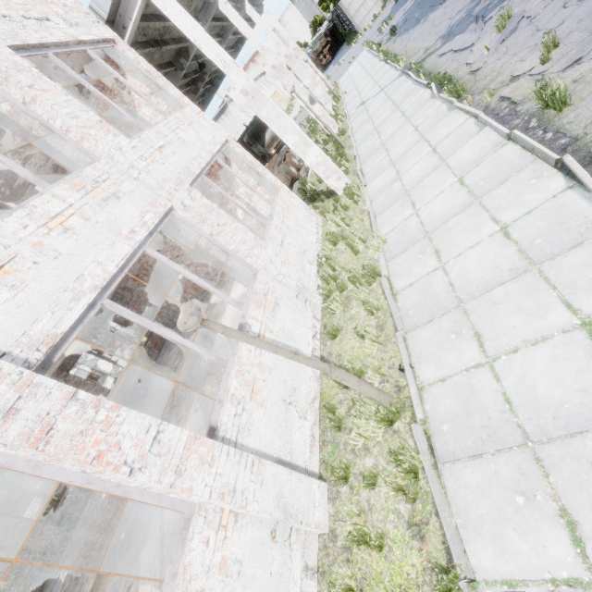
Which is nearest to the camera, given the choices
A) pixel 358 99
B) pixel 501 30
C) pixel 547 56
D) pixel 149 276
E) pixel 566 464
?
pixel 566 464

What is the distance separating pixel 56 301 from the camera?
3520 millimetres

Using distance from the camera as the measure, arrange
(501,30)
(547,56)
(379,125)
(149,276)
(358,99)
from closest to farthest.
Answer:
(547,56) < (501,30) < (379,125) < (149,276) < (358,99)

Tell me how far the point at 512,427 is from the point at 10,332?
5.37 m

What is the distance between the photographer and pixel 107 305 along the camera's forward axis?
4.02 metres

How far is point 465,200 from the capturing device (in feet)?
18.4

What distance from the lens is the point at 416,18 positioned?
54.6ft

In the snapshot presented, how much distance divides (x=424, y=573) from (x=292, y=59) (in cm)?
2355

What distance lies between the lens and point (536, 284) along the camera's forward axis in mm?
3768

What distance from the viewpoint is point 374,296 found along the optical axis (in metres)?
6.15

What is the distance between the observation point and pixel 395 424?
4.22 metres

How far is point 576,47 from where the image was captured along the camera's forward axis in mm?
5539

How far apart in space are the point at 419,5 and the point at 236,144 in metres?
18.3

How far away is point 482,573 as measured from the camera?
2734 mm

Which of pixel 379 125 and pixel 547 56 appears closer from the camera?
pixel 547 56

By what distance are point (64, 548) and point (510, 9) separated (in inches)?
795

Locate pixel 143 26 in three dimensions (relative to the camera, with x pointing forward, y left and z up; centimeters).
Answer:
(908, 467, 827)

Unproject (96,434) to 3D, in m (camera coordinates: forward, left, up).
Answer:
(2.95, 1.98, -1.38)

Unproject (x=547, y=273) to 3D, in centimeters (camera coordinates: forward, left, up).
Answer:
(374, -318, 29)

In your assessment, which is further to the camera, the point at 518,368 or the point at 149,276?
the point at 149,276

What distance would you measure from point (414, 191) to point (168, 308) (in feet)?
39.9

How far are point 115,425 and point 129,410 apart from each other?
0.20 meters

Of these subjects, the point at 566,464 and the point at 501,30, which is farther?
the point at 501,30
